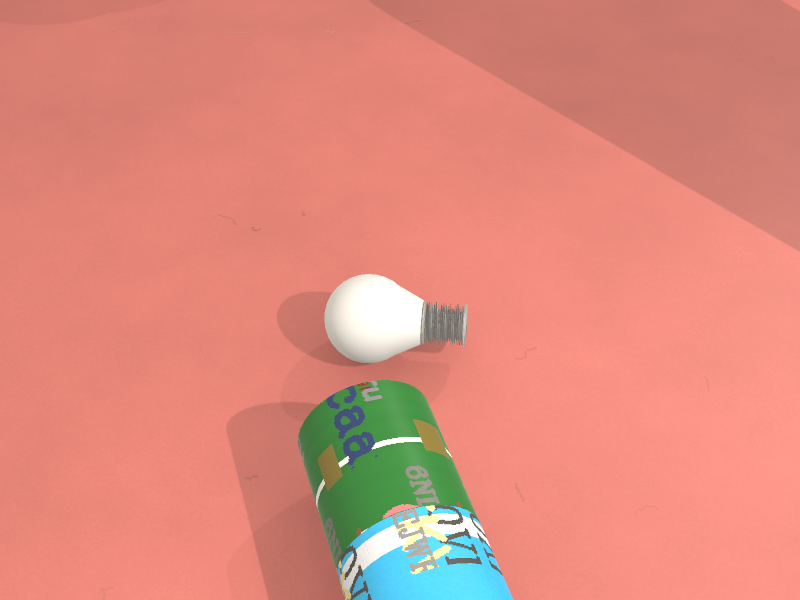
From where the picture was taken, the bulb at pixel [387, 319] is about 28.1 cm away.
From where the picture was taken, point [354, 439] is about 23.8 cm away.
Of point [567, 441] and point [212, 105], the one sitting further away is point [212, 105].
Seen from the camera, point [776, 6] lies at a depth of 43.3 cm.
The range from the camera to point [373, 352] is 28.4 cm.
The camera's distance to point [454, 539] comes out to 21.9 cm.
